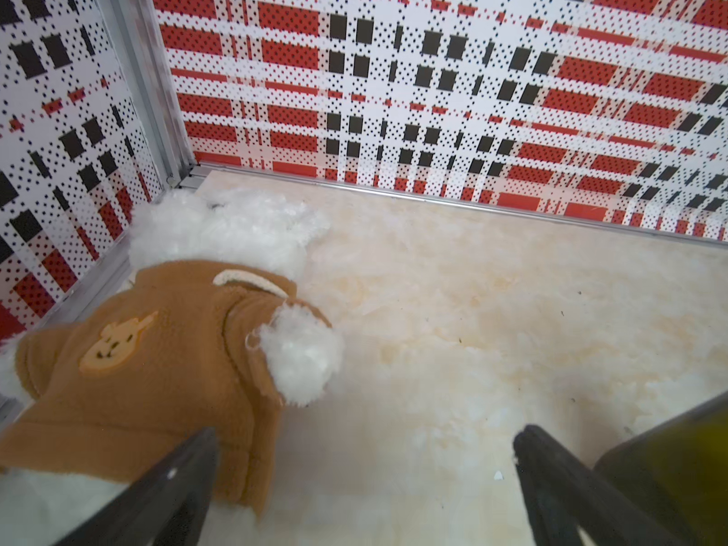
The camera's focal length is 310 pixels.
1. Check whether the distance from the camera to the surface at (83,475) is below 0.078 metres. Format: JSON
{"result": false}
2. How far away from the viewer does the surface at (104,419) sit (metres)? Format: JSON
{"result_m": 0.129}
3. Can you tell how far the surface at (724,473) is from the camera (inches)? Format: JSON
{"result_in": 5.6}
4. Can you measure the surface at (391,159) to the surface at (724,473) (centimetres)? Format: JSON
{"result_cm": 42.5}
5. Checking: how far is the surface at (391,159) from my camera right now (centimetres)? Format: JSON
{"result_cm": 46.2}
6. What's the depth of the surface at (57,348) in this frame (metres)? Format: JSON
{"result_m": 0.182}
